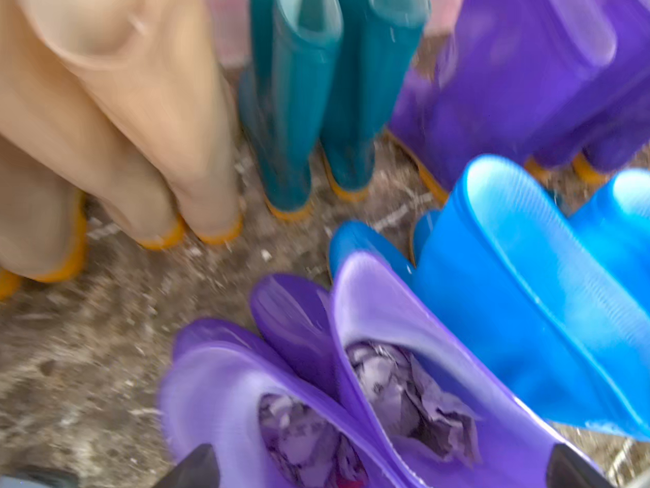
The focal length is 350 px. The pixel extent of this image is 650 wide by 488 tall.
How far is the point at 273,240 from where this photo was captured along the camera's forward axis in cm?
46.1

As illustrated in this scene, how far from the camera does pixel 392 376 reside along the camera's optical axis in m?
0.265

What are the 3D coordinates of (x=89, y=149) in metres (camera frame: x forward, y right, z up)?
(0.276, -0.160, 0.061)

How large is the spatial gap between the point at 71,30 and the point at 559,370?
12.66 inches

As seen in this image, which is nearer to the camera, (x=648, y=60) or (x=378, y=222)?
(x=648, y=60)

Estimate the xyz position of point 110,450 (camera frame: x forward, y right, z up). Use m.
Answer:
(0.371, -0.207, -0.192)

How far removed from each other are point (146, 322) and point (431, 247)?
12.87 inches

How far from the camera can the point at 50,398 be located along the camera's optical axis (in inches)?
15.28

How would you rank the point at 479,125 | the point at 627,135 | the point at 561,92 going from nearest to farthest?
1. the point at 561,92
2. the point at 479,125
3. the point at 627,135

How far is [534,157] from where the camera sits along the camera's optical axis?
502mm

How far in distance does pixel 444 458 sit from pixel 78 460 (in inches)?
13.90

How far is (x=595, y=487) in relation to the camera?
0.208 ft

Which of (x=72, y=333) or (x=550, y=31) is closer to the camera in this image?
(x=550, y=31)

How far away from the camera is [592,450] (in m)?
0.374

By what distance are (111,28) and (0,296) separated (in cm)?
33.9

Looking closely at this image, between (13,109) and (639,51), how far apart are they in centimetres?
45.8

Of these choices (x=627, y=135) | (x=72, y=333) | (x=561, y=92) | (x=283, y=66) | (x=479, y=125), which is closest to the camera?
(x=283, y=66)

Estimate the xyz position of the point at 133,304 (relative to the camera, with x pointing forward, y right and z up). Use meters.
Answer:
(0.425, -0.208, -0.065)

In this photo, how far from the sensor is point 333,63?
9.44 inches

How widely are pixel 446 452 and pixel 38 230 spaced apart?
1.340ft

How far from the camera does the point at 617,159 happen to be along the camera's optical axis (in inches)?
18.54

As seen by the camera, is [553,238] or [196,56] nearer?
[553,238]

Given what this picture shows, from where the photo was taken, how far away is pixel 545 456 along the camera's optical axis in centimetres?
15.2
